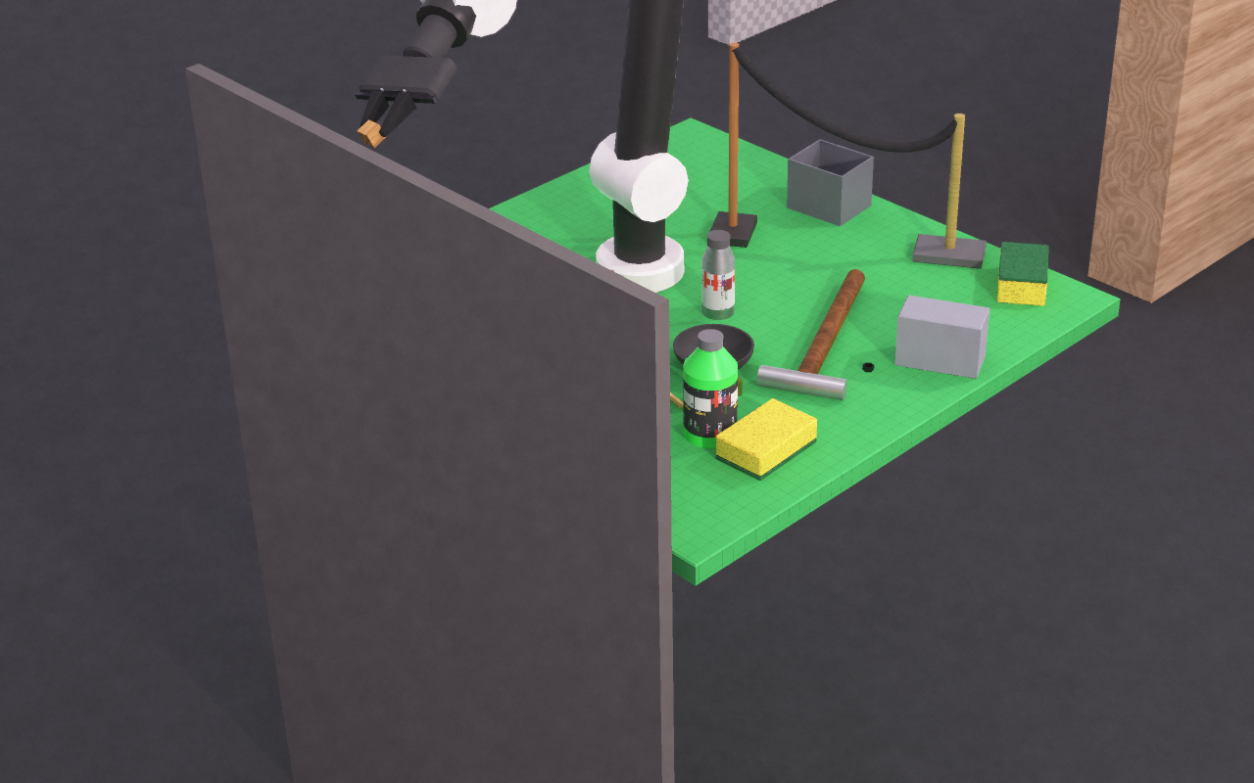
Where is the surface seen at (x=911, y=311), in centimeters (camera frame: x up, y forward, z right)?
(10.0, 255.7, 35.7)

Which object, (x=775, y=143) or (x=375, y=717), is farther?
(x=775, y=143)

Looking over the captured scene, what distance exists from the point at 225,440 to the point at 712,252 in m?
1.622

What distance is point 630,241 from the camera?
2.736 metres

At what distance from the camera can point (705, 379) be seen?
2394 mm

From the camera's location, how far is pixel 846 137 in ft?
9.047

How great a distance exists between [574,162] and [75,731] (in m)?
2.131

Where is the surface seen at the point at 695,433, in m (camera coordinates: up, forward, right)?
(-0.050, 2.441, 0.082)

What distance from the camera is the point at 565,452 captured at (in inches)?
87.92

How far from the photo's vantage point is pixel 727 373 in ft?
7.871

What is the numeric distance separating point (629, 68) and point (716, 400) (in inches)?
19.26

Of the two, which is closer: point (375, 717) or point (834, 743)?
point (375, 717)

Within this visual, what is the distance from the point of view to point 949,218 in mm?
2786

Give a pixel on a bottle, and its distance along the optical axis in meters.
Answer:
(718,277), 2.658 meters

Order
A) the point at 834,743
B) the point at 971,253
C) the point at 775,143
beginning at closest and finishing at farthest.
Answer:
the point at 971,253 < the point at 834,743 < the point at 775,143

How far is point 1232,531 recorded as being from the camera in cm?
366.2

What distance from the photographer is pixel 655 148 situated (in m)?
2.667

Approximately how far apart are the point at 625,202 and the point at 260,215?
0.481 meters
